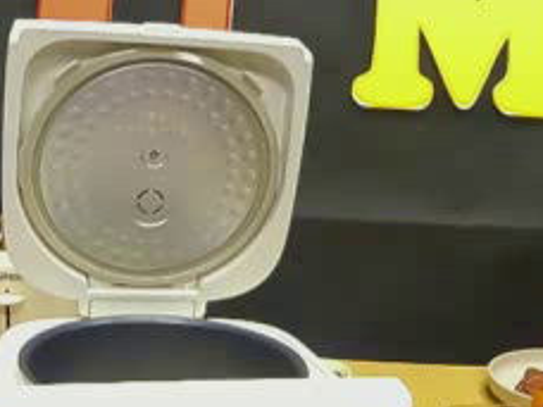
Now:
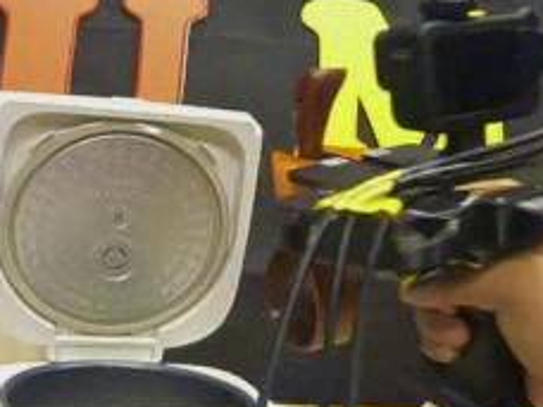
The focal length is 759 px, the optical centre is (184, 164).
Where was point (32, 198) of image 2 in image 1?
[58, 136]
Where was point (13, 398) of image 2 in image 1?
[33, 363]
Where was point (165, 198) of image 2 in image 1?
[206, 134]
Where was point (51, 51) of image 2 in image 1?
out of view
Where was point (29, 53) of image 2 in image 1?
out of view
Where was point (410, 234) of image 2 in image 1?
moved
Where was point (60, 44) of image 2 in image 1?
out of view
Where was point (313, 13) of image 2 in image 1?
out of view
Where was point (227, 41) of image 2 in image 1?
out of view
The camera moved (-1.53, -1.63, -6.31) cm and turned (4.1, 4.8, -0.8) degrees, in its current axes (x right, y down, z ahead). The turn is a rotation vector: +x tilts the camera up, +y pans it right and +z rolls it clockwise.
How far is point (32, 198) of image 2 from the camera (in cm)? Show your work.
In image 1: (58, 136)
Lens distortion: too large to triangulate
Depth ~ 59.7 cm
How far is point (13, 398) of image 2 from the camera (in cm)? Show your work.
In image 1: (33, 363)
Lens distortion: too large to triangulate
Depth ~ 51.5 cm
